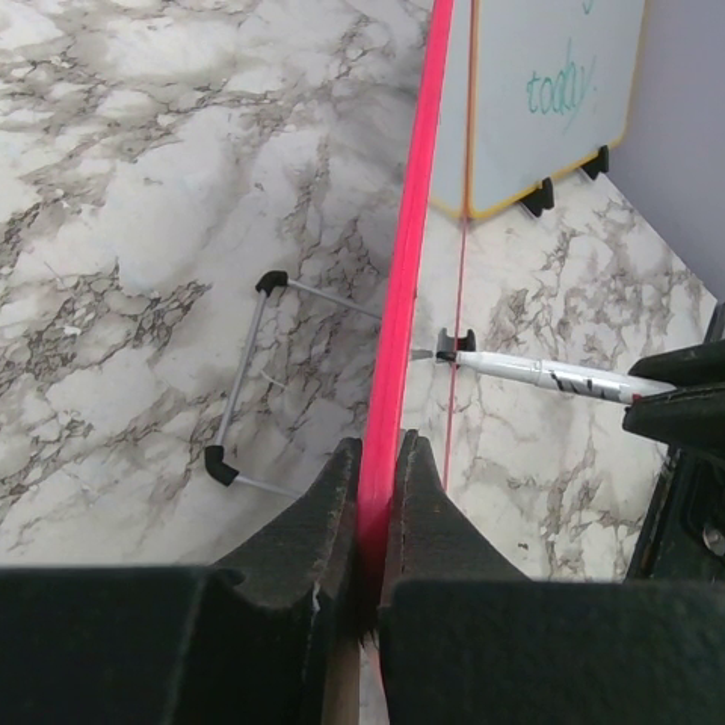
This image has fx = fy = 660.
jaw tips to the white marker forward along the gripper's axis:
60 millimetres
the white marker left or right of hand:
right
